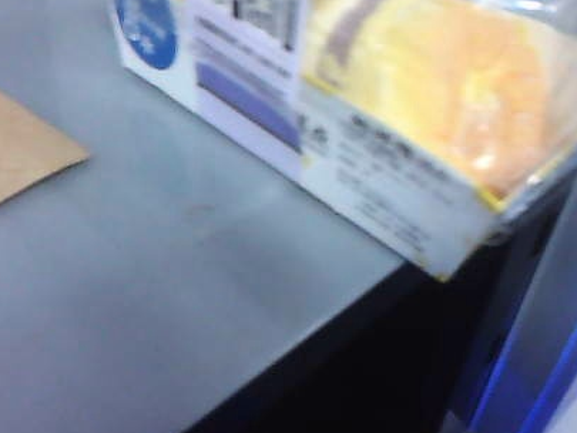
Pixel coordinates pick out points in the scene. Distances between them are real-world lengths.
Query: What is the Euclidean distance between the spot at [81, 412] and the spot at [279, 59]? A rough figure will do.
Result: Approx. 8cm.
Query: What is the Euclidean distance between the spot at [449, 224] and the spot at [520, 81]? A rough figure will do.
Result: Approx. 4cm.
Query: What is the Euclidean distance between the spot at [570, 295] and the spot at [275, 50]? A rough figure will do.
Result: Approx. 20cm.
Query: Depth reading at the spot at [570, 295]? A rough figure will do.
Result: Approx. 28cm.
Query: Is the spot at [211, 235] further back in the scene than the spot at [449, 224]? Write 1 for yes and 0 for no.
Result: 1
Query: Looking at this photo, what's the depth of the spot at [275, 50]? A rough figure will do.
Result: Approx. 14cm.
